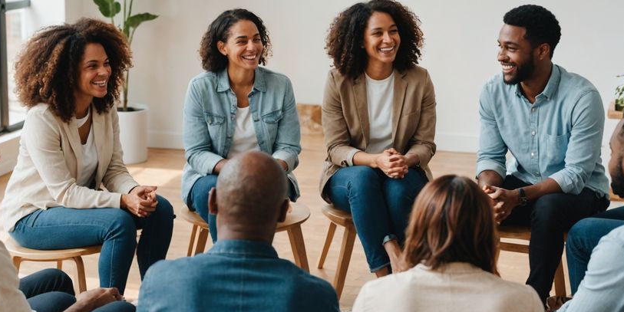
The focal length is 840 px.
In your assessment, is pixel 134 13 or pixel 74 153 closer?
pixel 74 153

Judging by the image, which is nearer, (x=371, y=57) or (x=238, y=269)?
(x=238, y=269)

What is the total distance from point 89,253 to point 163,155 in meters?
3.25

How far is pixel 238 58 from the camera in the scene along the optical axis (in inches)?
127

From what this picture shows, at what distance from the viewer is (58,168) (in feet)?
9.13

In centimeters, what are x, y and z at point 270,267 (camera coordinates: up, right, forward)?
(-22, -8, 165)

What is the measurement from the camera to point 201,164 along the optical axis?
316 cm

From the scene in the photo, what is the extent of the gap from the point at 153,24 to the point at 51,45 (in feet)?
10.4

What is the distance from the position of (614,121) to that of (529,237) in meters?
3.11

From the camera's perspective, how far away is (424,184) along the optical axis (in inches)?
124

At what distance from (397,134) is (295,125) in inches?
16.0

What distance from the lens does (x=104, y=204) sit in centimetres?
280

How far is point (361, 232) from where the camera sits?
298 centimetres

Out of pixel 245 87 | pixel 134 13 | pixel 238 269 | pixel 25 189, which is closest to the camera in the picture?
pixel 238 269

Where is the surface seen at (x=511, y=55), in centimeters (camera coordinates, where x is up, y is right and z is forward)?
(37, 73, 306)

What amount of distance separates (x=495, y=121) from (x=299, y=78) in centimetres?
299

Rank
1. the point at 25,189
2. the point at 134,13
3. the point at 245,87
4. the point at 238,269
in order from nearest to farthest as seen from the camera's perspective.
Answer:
the point at 238,269 → the point at 25,189 → the point at 245,87 → the point at 134,13

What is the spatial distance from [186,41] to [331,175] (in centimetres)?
307

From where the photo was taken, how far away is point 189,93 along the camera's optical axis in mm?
3261

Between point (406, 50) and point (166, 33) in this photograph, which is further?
point (166, 33)

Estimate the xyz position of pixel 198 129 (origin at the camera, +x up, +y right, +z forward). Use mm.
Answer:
(104, -440, 3236)

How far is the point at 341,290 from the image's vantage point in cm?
325

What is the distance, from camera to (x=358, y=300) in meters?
1.72
